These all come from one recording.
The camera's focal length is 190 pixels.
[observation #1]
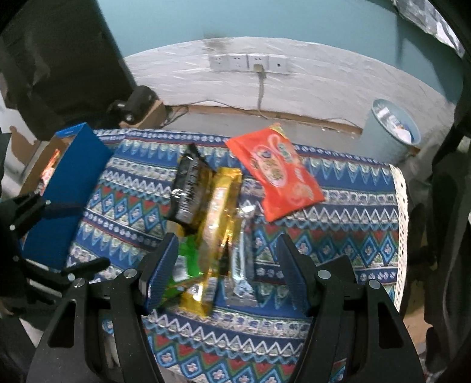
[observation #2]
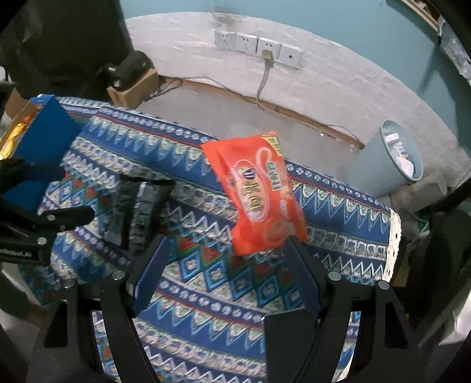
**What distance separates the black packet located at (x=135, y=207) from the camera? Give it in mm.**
206 millimeters.

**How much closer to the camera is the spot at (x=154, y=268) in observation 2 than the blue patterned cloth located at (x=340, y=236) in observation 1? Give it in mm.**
161 millimeters.

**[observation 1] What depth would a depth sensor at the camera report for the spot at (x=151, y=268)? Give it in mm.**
77 millimeters.

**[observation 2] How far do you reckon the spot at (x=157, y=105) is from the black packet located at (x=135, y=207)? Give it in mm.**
770 millimeters.

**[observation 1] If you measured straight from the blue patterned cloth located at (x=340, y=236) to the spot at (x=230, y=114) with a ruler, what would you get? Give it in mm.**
829 millimeters.

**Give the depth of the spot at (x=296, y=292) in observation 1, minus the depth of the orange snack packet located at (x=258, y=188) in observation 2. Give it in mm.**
-133 millimeters.

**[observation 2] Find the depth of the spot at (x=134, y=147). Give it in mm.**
259 millimeters.

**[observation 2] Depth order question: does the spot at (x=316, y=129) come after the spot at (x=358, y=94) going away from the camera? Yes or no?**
Yes.

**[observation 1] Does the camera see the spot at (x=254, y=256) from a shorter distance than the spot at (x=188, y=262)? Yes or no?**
No.

